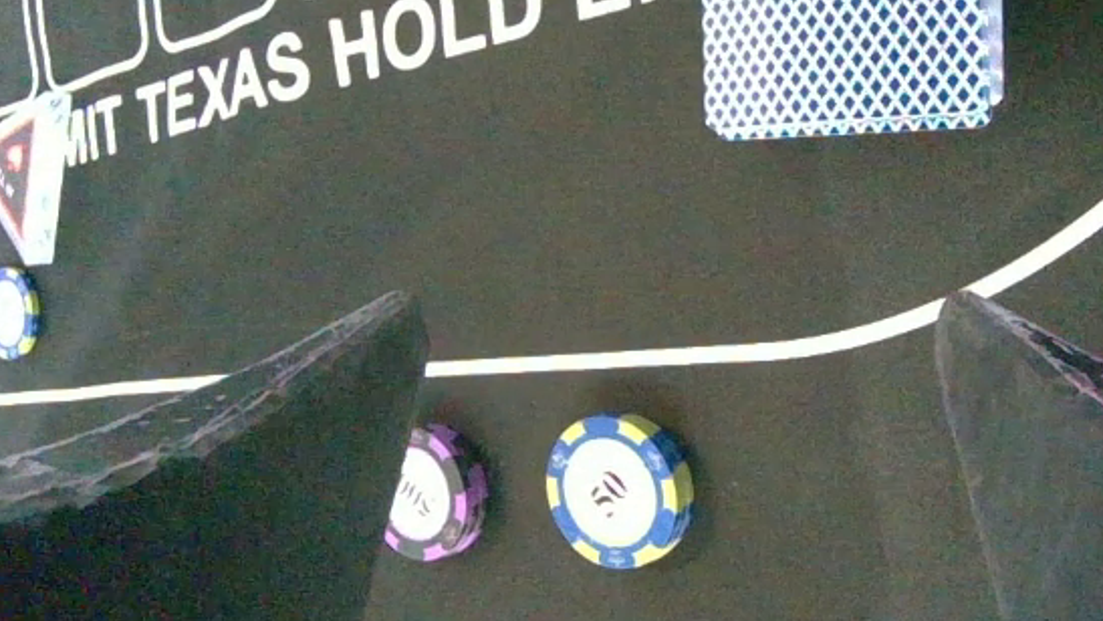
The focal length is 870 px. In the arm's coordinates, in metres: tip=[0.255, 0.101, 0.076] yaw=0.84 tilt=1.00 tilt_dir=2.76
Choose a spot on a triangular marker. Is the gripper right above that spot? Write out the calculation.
Triangular marker: pixel (17, 156)
Going straight down, the gripper lands at: (816, 285)
Gap right in the picture: about -0.340 m
Gap up in the picture: about 0.048 m
Picture right, in the arm's axes = (cos(yaw), sin(yaw)) = (cos(0.84), sin(0.84)) = (0.667, 0.745)
Picture up, in the arm's axes = (-sin(yaw), cos(yaw)) = (-0.745, 0.667)
Move = gap right * picture right + gap up * picture up = -0.340 * (0.667, 0.745) + 0.048 * (-0.745, 0.667) = (-0.263, -0.221) m
New position = tip + move = (0.255, 0.101) + (-0.263, -0.221) = (-0.008, -0.120) m
Distance to move = sqrt((-0.263)^2 + (-0.221)^2) = 0.344 m
Lined up (within 0.02 m)? 0.344 >= 0.02, so no
